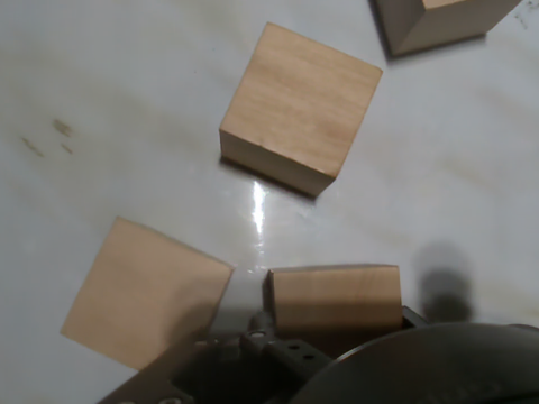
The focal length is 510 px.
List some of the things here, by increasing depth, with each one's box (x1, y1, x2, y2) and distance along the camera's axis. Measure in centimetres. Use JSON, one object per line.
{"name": "wooden block", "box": [271, 266, 402, 334], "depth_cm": 18.4}
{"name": "wooden block", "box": [62, 219, 231, 369], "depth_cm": 19.1}
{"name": "wooden block", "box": [220, 24, 382, 196], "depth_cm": 19.8}
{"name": "wooden block", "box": [377, 0, 520, 55], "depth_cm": 22.1}

